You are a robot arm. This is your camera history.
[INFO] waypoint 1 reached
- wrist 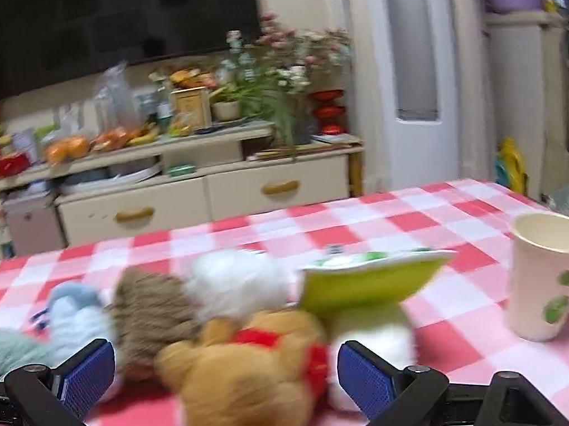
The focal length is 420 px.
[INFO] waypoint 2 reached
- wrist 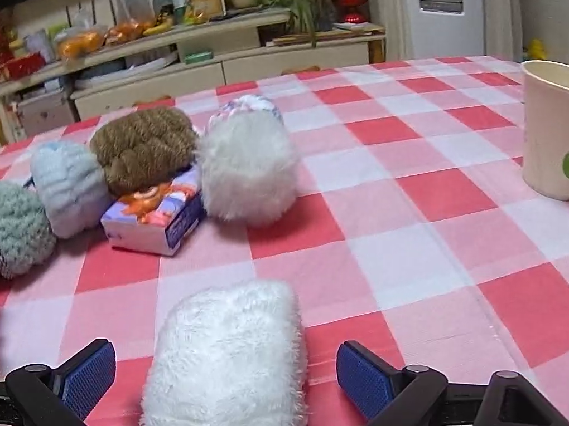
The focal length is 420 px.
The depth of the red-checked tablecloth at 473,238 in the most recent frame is 201 millimeters.
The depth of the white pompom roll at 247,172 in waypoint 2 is 210 millimeters.
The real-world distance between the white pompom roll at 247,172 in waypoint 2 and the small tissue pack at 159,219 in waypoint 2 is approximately 55 millimeters.
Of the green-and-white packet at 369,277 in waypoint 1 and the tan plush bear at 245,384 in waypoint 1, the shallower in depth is the tan plush bear.
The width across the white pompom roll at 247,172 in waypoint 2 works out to 52 millimeters.
